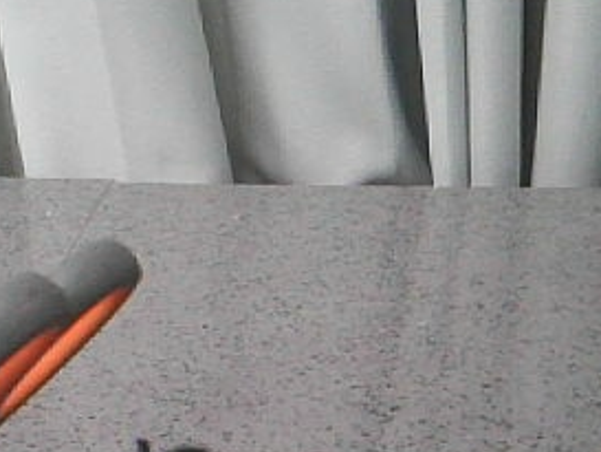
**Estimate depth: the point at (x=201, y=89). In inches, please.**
about 25.0 in

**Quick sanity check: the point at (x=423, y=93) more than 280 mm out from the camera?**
yes

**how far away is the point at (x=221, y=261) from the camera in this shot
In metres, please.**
about 0.544 m

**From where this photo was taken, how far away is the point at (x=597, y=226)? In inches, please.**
about 22.5 in

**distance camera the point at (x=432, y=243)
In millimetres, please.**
about 559 mm

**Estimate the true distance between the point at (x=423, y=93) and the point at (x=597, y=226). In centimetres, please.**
about 13.6 cm

